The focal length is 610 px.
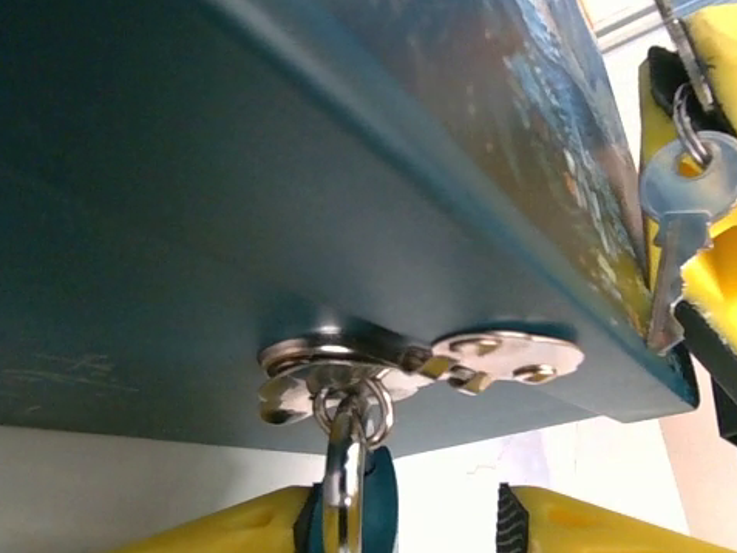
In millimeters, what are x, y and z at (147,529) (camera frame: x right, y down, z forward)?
(-33, 38, 92)

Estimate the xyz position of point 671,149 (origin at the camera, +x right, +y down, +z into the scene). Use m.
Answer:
(0.042, -0.018, 0.081)

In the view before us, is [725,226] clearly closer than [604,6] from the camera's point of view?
Yes

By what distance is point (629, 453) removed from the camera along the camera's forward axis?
0.394 meters

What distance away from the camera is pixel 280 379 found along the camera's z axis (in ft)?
0.230

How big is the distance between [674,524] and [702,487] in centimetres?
10.2

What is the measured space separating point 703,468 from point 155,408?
23.19 inches

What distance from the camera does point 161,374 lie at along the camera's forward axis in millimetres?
72

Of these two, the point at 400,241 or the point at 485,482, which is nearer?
the point at 400,241

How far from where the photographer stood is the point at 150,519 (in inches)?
3.68

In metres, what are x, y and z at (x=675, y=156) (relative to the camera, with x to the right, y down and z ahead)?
(0.042, -0.016, 0.081)

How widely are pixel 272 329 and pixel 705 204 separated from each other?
0.199ft

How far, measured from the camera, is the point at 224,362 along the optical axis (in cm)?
7.1

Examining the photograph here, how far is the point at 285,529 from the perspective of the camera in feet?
0.248

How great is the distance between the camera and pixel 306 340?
0.217 feet

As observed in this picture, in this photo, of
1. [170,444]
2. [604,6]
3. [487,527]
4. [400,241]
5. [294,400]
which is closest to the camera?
[400,241]

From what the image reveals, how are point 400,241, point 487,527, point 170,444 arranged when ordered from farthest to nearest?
point 487,527, point 170,444, point 400,241

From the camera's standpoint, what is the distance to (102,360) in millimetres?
66

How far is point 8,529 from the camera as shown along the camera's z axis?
7.7cm

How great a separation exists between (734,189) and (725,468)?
1.844ft

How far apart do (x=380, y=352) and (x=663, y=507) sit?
1.522 ft

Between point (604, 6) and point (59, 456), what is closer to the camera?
point (59, 456)

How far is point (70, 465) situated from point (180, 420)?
0.016 metres
